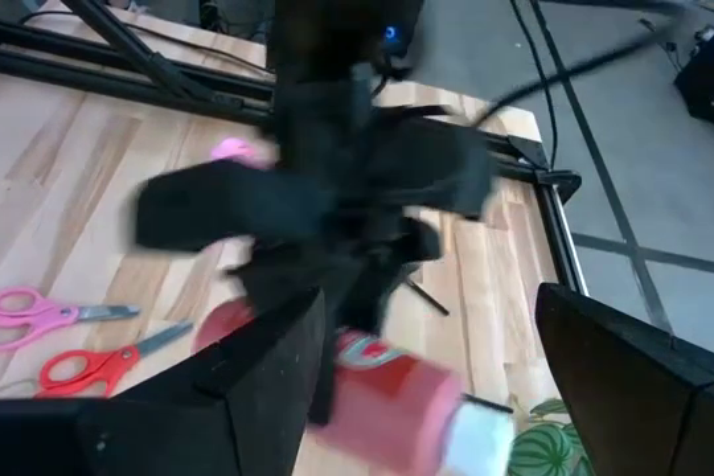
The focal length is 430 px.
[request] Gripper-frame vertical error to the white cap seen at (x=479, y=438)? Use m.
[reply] Shift 0.081m down.
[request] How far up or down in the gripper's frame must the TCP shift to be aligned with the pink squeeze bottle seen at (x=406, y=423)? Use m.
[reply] The gripper should go 0.076m down.
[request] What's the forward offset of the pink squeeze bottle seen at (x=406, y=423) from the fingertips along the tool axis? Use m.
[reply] About 0.040m along the axis.
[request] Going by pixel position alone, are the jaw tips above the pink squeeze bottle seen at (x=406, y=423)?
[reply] Yes.
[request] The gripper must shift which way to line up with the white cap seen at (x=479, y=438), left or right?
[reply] Right for the white cap seen at (x=479, y=438).
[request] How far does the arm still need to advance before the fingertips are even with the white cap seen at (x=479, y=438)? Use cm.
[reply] Close to 3.7cm.
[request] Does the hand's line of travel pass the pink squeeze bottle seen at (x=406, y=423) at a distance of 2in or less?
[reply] no
